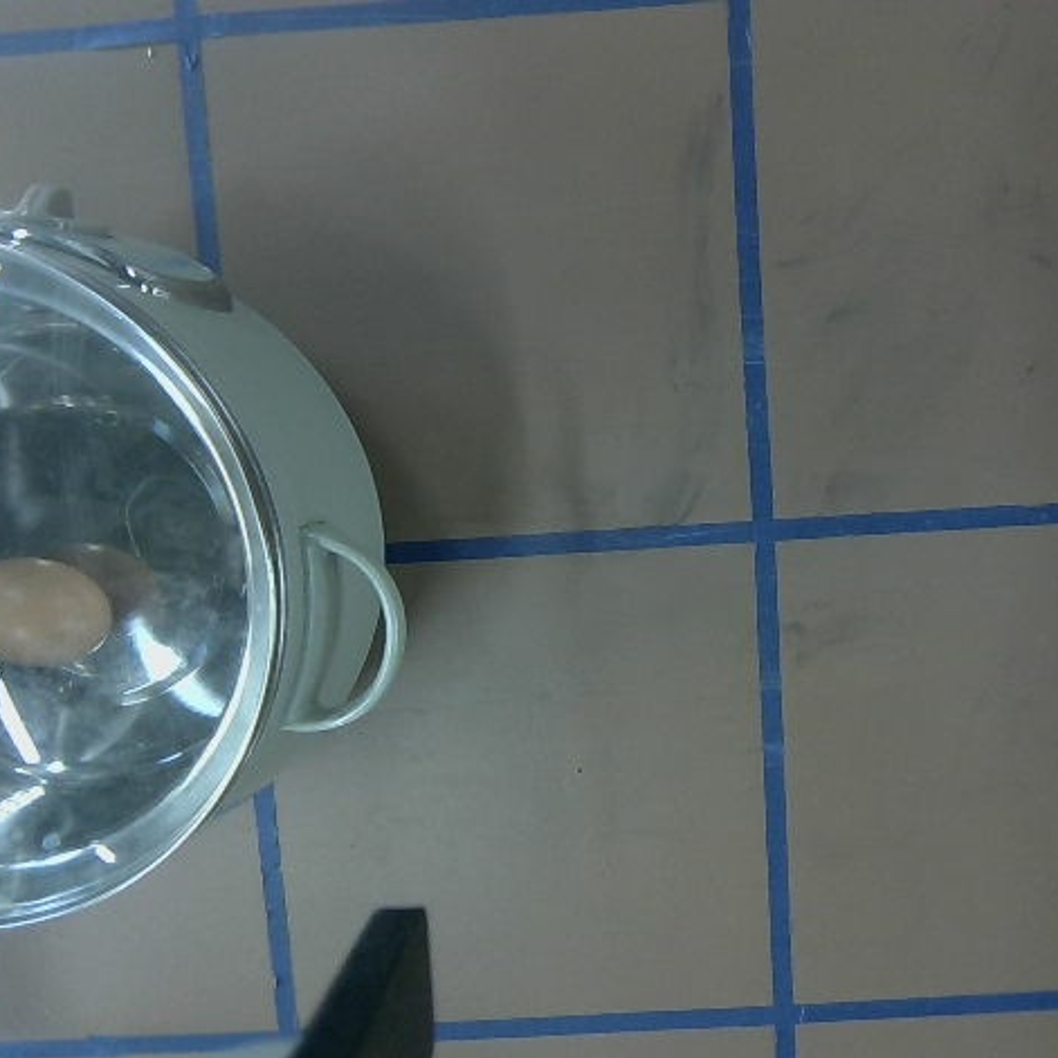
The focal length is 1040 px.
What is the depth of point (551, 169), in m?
0.457
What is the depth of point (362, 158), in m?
0.457
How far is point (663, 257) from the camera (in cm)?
46.1
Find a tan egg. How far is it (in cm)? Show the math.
Pixel: (39, 612)
Opposite edges: (41, 560), (41, 666)
Apparent size = 666 - 560 = 106 px
True size ≈ 4.3 cm
Distance from the camera = focal length * true size / apparent size = 1040 * 4.3 / 106 = 42.2 cm
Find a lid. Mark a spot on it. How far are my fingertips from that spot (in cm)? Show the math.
Where the fingertips would meet: at (739, 922), depth ≈ 16.0 cm
Lid: at (104, 544), depth ≈ 43.9 cm
Ahead = object depth - fingertip depth = 43.9 - 16.0 = 27.9 cm
Right of the fingertips ≈ -25.0 cm
Down from the fingertips ≈ -5.5 cm
Distance = sqrt(ahead^2 + right^2 + down^2) = sqrt(27.9^2 + (-25.0)^2 + (-5.5)^2) = 37.9 cm
